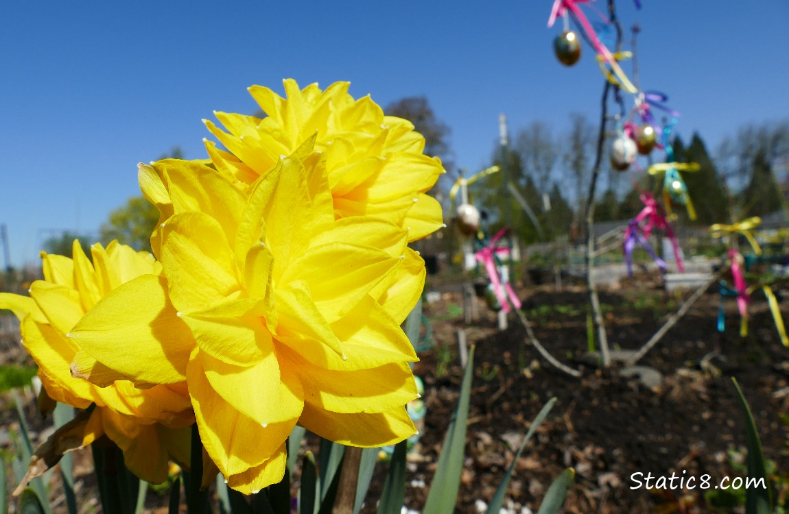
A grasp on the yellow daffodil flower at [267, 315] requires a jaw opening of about 3.2 inches.
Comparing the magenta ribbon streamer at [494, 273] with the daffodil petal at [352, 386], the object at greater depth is the magenta ribbon streamer.
